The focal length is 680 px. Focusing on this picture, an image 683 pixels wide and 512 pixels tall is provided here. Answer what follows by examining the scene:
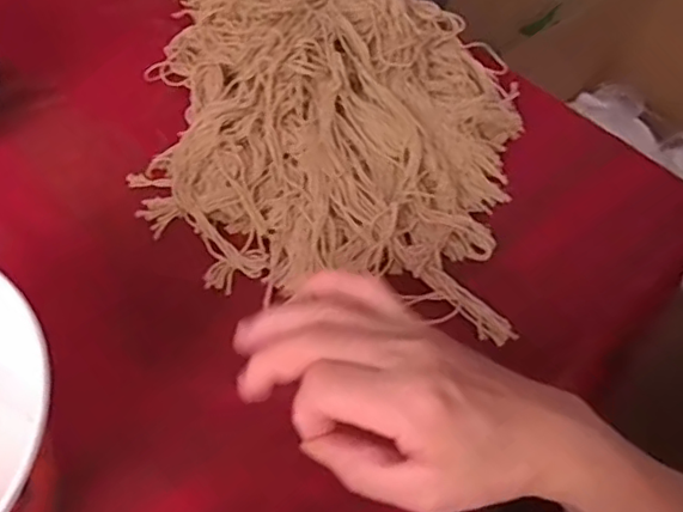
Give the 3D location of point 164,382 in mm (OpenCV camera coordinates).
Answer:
(-105, 74, 392)

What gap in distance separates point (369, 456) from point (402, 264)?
0.191 metres

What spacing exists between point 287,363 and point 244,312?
0.119 metres

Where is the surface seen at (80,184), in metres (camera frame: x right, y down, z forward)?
(-0.188, -0.051, 0.469)

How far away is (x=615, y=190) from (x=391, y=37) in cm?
21.7

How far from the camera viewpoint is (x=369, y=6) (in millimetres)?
525

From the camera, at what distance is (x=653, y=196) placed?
57.0cm

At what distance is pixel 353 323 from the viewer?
321 mm

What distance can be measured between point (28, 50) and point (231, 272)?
0.904 feet

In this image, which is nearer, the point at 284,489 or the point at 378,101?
the point at 284,489

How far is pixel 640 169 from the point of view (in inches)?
22.71

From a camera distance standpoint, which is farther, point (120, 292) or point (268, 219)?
point (268, 219)

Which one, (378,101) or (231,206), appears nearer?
(231,206)

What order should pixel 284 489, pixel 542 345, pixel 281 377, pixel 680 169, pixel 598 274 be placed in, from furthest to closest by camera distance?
pixel 680 169 → pixel 542 345 → pixel 598 274 → pixel 284 489 → pixel 281 377

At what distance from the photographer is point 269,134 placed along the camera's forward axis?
492mm

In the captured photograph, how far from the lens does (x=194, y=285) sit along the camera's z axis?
439 mm

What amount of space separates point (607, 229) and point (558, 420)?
0.312 metres

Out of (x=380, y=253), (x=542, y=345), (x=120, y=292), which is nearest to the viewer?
(x=120, y=292)

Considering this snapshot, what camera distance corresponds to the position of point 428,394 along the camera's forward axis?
285 mm

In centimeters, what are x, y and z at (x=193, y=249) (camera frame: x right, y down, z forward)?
(-10.3, -0.5, 45.9)

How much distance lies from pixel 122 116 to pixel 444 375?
342mm

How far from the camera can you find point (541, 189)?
587 mm

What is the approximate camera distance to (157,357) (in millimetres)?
400
